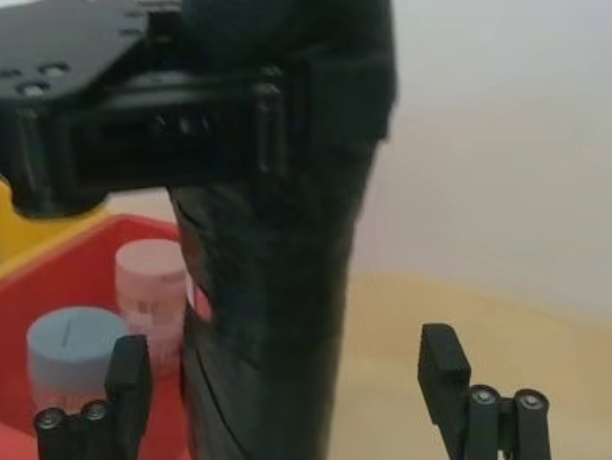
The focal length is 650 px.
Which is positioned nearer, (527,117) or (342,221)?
(342,221)

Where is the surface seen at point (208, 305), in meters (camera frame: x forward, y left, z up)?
(0.164, 0.025, -0.019)

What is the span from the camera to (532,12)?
430 millimetres

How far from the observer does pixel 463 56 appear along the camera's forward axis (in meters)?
0.451

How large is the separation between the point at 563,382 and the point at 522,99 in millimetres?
191

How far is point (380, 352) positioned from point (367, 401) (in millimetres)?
40

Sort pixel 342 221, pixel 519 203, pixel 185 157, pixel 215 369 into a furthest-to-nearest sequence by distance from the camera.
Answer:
pixel 519 203 → pixel 215 369 → pixel 342 221 → pixel 185 157

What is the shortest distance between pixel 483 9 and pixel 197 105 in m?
0.372

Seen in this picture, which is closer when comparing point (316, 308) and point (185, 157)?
point (185, 157)

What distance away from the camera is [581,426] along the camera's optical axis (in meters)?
0.434

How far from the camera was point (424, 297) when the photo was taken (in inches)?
17.54

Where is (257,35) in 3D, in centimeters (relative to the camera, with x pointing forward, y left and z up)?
(12.3, 0.9, 3.7)

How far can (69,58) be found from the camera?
12.1 centimetres

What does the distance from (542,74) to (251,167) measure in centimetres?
36.9

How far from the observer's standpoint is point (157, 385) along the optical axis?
16.40 inches

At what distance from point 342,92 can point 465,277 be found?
40.3 cm

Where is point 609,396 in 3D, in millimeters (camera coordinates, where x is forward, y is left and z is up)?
(427, -194, -107)

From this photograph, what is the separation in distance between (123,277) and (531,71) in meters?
0.302

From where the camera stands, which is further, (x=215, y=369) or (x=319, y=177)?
(x=215, y=369)

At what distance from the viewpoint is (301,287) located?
0.153 meters

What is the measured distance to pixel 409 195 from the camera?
19.58 inches

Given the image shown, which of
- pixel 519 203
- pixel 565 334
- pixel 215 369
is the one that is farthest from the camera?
pixel 519 203

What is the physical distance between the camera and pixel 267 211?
138 mm
